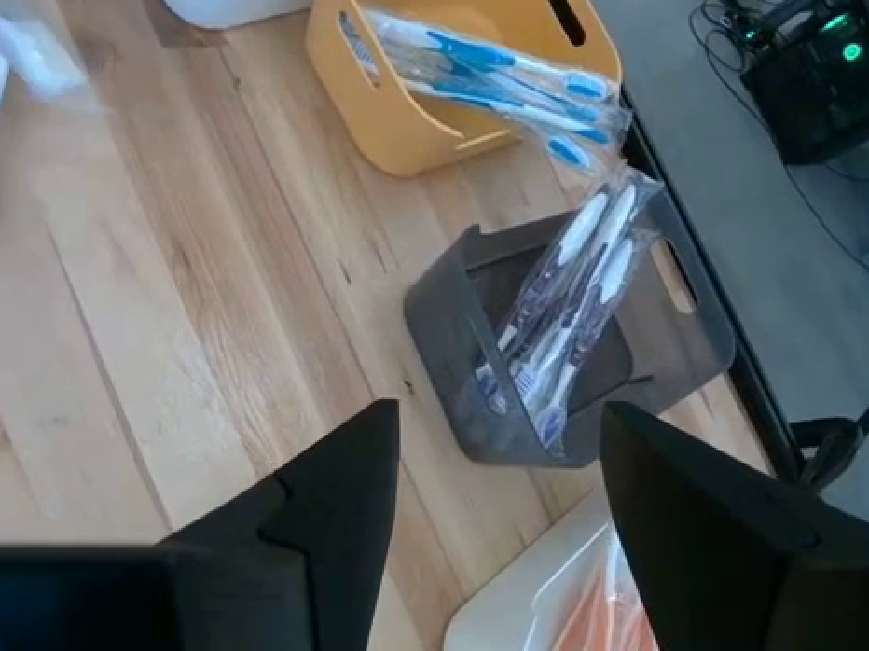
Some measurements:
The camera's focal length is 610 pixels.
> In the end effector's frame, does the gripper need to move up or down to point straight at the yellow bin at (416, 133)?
up
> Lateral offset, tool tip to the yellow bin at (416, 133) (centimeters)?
2.7 to the left
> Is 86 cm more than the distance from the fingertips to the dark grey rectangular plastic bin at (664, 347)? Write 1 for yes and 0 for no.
1
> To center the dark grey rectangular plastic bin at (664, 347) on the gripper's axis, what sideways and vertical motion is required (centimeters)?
14.9 to the right and 11.7 down
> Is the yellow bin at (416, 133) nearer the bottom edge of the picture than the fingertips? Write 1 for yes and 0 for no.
0
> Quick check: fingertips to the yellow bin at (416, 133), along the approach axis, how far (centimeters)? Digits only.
26.3
